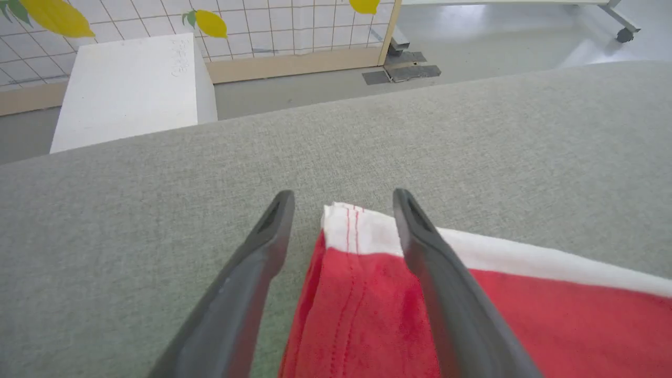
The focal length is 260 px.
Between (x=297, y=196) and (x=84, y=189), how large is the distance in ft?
0.36

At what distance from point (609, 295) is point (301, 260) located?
0.14m

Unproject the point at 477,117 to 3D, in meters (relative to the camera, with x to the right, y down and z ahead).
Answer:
(0.105, -0.045, 0.186)

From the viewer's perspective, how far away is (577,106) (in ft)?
0.68

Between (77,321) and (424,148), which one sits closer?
(77,321)

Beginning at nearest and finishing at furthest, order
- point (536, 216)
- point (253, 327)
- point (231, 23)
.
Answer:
point (253, 327)
point (536, 216)
point (231, 23)

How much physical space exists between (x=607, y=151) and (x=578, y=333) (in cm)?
15.2

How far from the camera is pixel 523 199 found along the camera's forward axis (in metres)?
0.15

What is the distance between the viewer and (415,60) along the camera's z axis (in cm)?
78.9

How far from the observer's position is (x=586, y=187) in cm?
15.8

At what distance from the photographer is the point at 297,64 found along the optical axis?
2.151 feet

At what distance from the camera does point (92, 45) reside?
47.0 centimetres

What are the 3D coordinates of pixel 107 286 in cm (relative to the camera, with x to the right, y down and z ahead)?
(-9.6, 4.6, 10.5)

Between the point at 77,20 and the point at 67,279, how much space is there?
57.2cm

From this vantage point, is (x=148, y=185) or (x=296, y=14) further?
(x=296, y=14)

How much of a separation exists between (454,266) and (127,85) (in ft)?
1.86

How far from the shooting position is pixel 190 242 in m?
0.12

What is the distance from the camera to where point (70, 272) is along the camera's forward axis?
106 millimetres

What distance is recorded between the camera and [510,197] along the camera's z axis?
14.8cm

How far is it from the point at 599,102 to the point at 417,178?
0.21 meters

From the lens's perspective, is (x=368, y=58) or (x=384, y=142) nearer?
(x=384, y=142)

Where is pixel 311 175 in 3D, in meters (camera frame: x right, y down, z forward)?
(-0.013, -0.003, 0.144)

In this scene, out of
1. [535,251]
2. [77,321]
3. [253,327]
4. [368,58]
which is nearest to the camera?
[253,327]
